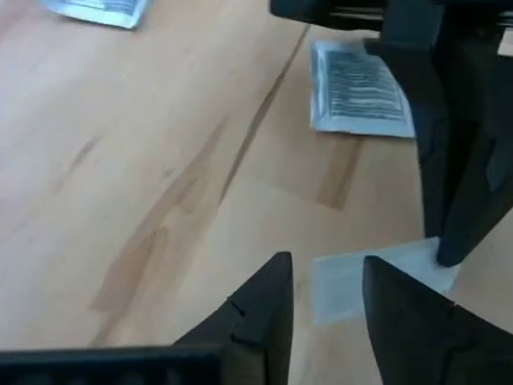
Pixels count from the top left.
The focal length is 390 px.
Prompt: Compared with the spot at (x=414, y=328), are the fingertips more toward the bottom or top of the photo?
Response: top

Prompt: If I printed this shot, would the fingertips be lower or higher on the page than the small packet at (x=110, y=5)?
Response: lower

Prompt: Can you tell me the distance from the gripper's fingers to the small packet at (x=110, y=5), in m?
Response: 0.165

